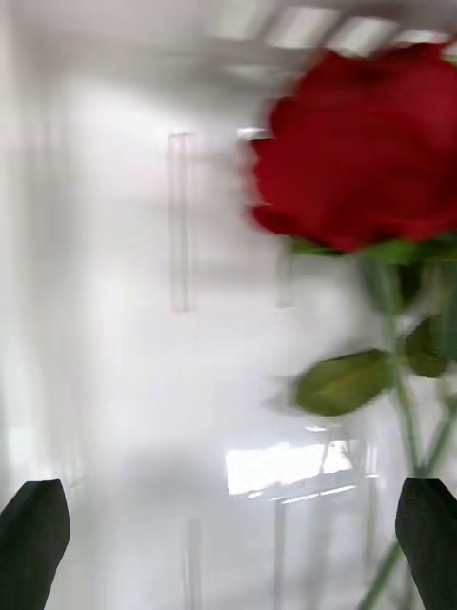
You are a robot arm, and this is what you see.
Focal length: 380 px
<question>does pixel x=177, y=24 sit closer to the lens than pixel x=347, y=540 does
Write 1 for yes and 0 for no.</question>
<answer>1</answer>
<question>Let me know the depth of pixel x=215, y=315. I need it in millimetres. Tell me briefly.</question>
<answer>Seen from the camera, pixel x=215, y=315 lies at a depth of 169 millimeters.</answer>
<question>Give an estimate of the distance between pixel x=366, y=250 and pixel x=215, y=315. I need it in millimetres. Tell me briefly.</question>
<answer>The vector from pixel x=366, y=250 to pixel x=215, y=315 has a length of 69 millimeters.</answer>
<question>what is distance of pixel x=396, y=355 to the camera
I need it in millimetres. Tell me briefly.</question>
<answer>The z-distance from the camera to pixel x=396, y=355 is 188 millimeters.</answer>
<question>Can you measure pixel x=347, y=540 to pixel x=396, y=355, in millimetres? Tell me briefly.</question>
<answer>The straight-line distance between pixel x=347, y=540 and pixel x=396, y=355 is 112 millimeters.</answer>
<question>At what distance from the camera does pixel x=380, y=334 appear, in millimetres? Tell me briefly.</question>
<answer>Pixel x=380, y=334 appears at a camera distance of 195 millimeters.</answer>
